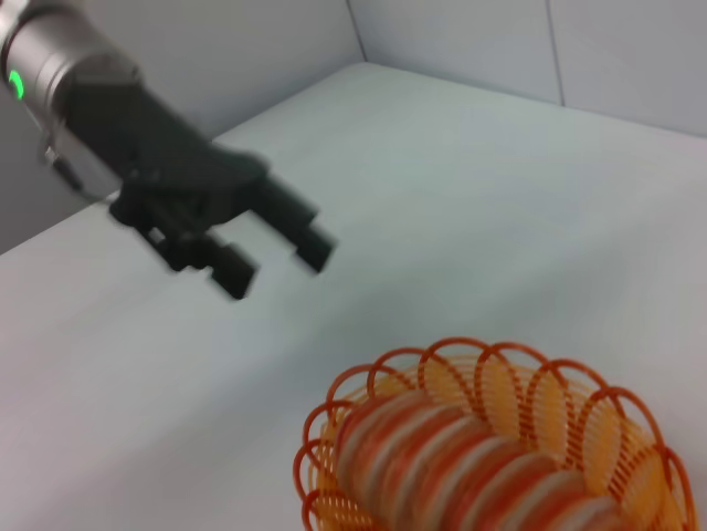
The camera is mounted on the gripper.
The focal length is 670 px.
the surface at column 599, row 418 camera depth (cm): 31.3
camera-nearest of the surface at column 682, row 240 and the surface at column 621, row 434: surface at column 621, row 434
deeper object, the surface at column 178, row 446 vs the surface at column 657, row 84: surface at column 657, row 84
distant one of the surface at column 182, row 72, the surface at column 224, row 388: surface at column 182, row 72
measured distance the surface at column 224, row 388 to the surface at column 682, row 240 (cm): 33.1
